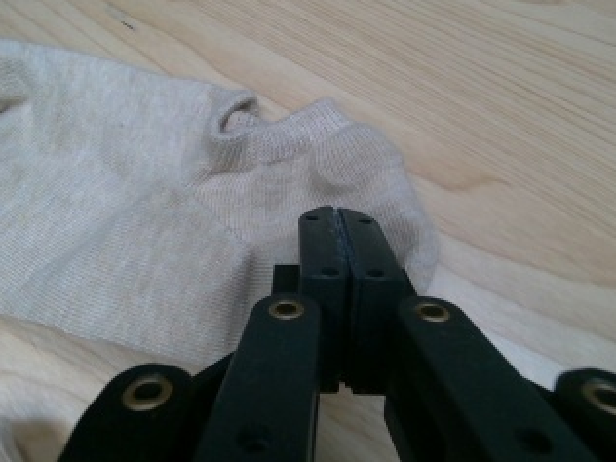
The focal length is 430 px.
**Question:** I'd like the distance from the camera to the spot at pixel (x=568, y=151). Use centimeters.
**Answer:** 13.5 cm

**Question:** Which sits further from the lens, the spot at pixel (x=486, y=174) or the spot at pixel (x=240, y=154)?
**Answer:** The spot at pixel (x=486, y=174)

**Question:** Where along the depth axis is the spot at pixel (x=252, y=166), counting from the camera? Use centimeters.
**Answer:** 10.7 cm

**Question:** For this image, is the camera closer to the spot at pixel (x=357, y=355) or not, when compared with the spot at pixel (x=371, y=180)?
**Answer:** Yes

